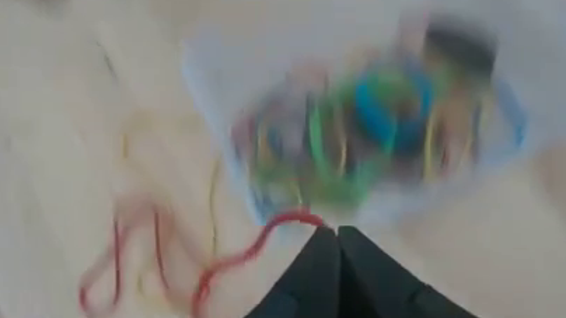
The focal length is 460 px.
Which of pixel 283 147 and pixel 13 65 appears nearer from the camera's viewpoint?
pixel 283 147

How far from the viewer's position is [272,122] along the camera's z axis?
313 millimetres

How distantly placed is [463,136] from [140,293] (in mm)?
231

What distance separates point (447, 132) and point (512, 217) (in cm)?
6.8

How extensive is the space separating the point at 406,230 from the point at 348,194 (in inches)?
1.70

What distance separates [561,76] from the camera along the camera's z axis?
1.044ft

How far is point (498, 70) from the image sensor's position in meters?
0.322

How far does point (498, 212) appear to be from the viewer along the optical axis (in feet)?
0.937

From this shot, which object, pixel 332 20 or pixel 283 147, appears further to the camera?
pixel 332 20

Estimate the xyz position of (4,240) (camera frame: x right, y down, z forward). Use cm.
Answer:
(-18.1, 5.3, 29.3)

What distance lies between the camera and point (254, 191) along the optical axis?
0.297 m

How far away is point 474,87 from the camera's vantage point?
1.041 ft

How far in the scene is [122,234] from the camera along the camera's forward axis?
0.291 meters

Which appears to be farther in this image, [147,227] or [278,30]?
[278,30]

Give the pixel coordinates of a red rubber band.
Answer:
[233, 259]

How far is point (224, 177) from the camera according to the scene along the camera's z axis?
0.993ft

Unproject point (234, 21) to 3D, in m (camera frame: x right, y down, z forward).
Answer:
(-0.036, -0.103, 0.348)

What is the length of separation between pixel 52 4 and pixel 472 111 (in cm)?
32.6
